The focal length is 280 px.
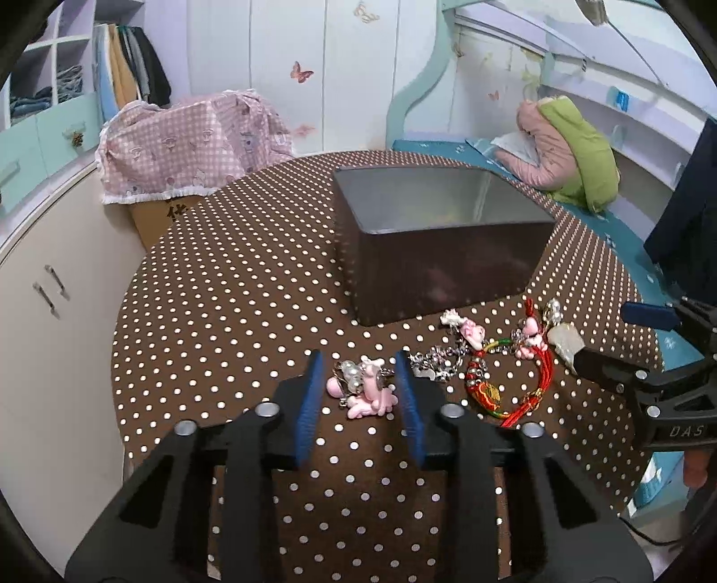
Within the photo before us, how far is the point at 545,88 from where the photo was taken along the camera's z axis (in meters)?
1.21

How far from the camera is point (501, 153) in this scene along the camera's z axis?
126.3cm

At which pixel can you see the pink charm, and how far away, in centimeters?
(365,395), 13.3 centimeters

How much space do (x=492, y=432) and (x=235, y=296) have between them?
0.18 metres

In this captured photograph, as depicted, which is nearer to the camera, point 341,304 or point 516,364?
point 516,364

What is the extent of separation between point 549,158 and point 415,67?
2.964ft

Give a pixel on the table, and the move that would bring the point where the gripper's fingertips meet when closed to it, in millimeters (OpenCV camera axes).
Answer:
[224, 314], offset (-94, -17, 47)

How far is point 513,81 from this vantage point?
124.8cm

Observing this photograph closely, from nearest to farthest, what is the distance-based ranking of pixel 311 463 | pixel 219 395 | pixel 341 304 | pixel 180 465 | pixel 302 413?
pixel 180 465 < pixel 302 413 < pixel 311 463 < pixel 219 395 < pixel 341 304

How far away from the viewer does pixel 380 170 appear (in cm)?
19.8

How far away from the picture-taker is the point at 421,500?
97mm

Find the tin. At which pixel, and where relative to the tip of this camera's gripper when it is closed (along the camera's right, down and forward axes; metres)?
[439,278], offset (0.048, -0.041, 0.028)

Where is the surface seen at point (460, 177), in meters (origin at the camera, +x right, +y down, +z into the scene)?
(0.089, -0.098, 0.216)

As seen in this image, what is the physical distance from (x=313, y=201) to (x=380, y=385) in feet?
0.75

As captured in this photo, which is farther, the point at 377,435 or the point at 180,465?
the point at 377,435

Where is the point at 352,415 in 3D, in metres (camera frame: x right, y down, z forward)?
(-0.004, 0.062, 0.126)

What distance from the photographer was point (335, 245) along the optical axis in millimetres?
229

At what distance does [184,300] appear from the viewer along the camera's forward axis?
0.19 metres

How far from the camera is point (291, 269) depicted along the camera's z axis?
21.2cm

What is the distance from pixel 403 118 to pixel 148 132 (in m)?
1.35
